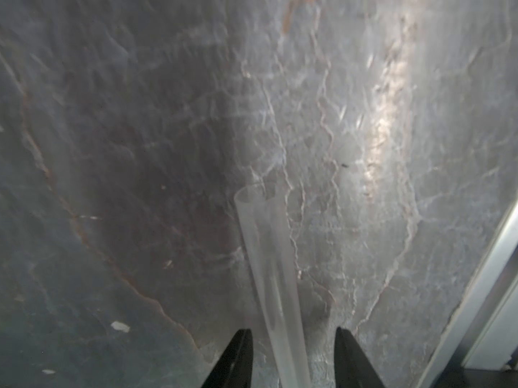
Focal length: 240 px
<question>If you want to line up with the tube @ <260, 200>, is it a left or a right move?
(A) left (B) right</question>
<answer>(A)</answer>
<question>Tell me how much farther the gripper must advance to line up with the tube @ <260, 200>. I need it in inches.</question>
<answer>0.5 inches</answer>
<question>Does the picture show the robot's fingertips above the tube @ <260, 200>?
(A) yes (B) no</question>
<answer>(B)</answer>
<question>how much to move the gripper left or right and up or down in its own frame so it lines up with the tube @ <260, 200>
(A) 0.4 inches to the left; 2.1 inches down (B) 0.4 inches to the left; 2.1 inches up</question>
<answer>(B)</answer>
